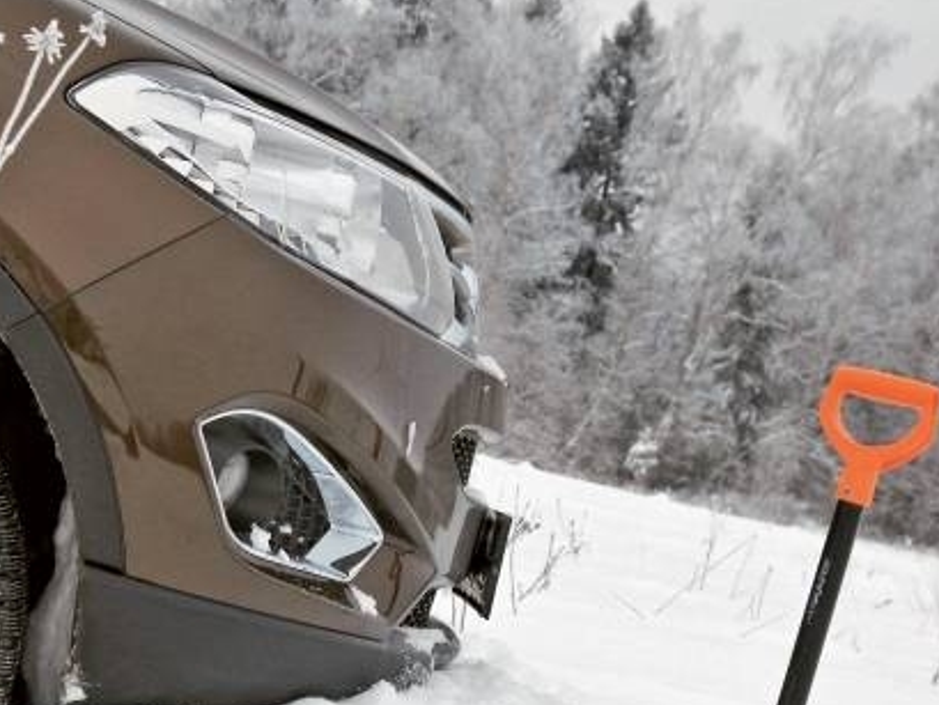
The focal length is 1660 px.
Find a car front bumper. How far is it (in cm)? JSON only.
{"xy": [315, 389], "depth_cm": 153.9}
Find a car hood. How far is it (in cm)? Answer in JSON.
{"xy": [141, 17], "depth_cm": 167.8}
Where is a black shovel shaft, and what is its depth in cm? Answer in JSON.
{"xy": [806, 657], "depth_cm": 190.3}
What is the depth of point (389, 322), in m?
1.594
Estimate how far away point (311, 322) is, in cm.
153.1
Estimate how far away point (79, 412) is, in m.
1.497
